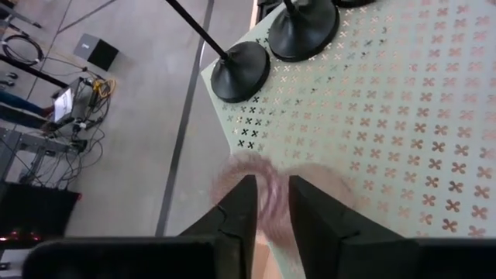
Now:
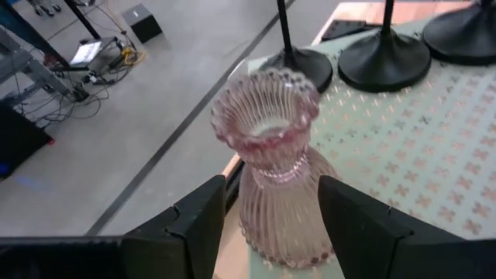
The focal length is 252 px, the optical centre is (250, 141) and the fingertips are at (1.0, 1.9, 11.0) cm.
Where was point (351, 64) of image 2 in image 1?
[279, 45]
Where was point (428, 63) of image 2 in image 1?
[336, 15]
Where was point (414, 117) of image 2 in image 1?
[339, 68]
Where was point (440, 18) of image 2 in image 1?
out of view
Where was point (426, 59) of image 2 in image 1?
[333, 12]
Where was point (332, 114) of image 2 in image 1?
[280, 92]
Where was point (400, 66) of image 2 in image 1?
[315, 29]
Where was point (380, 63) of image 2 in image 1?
[301, 34]
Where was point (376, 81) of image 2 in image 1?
[302, 51]
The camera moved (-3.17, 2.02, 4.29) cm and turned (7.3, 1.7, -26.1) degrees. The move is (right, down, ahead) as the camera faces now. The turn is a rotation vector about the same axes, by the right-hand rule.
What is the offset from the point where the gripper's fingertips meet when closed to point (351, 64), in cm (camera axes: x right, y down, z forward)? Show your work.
Match in image 1: (279, 45)
Lens distortion: small
Without the rotation = (279, 45) rotated by (-7.3, -1.7, 26.1) degrees = (301, 99)
Disparity in x = 301 - 351 = -50 px
Pixels from centre = 301 - 250 = 51 px
Depth = (focal length * move right - pixels from centre * move ahead) / disparity = (252 * (-3.17) - 51 * 4.29) / (-50) = (-798.84 - 218.79) / (-50) = -1017.63 / (-50) = 20.4 cm
Right of the camera = (x - centre x) * depth / focal length = (351 - 250) * 20.4 / 252 = 8.2 cm
Down from the camera = (y - centre y) * depth / focal length = (64 - 141) * 20.4 / 252 = -6.2 cm
From the fingertips = (right, down, depth) - fingertips = (8.2, -6.2, 20.4) - (1.0, 1.9, 11.0) = (7.2, -8.1, 9.4) cm
Between the fingers? no
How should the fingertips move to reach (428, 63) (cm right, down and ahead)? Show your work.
Match in image 1: (336, 15)
Lens distortion: small
Without the rotation = (336, 15) rotated by (-7.3, -1.7, 26.1) degrees = (362, 98)
Disparity in x = 362 - 428 = -66 px
Pixels from centre = 362 - 250 = 112 px
Depth = (focal length * move right - pixels from centre * move ahead) / disparity = (252 * (-3.17) - 112 * 4.29) / (-66) = (-798.84 - 480.48) / (-66) = -1279.32 / (-66) = 19.4 cm
Right of the camera: about 13.9 cm
Down from the camera: about -6.1 cm
From the fingertips = (right, down, depth) - fingertips = (13.9, -6.1, 19.4) - (1.0, 1.9, 11.0) = (12.9, -8.0, 8.4) cm
Between the fingers? no
